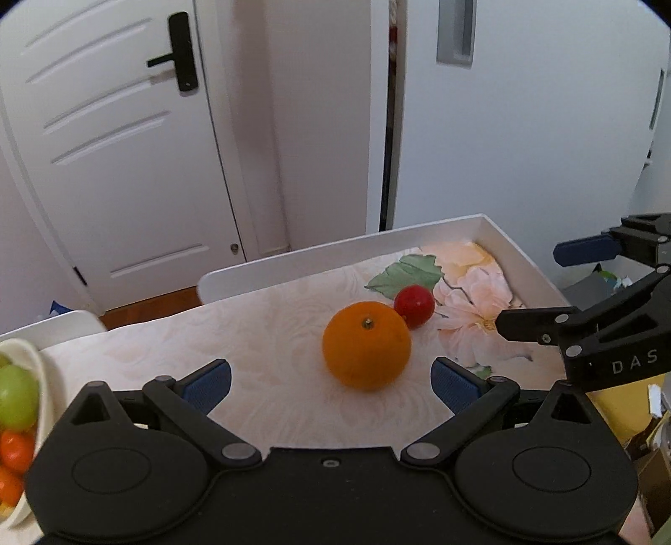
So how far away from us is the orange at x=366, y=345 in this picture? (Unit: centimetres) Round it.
19 cm.
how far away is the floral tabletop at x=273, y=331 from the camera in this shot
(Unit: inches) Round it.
10 in.
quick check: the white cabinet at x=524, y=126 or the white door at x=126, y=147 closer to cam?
The white cabinet.
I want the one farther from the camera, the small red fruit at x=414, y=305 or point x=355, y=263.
Point x=355, y=263.
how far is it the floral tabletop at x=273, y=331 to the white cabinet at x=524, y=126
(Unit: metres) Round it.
0.39 m.
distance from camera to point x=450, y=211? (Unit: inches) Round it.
15 in.
